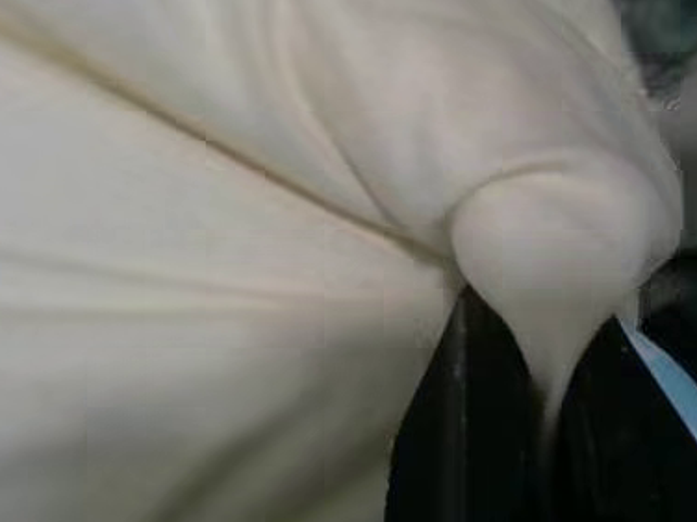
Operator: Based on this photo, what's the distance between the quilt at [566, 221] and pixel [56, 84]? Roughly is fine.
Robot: 70 mm
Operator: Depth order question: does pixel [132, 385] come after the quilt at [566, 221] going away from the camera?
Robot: yep
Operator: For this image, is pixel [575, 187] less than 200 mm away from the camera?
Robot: yep
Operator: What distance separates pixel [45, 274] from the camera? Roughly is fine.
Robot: 99 mm
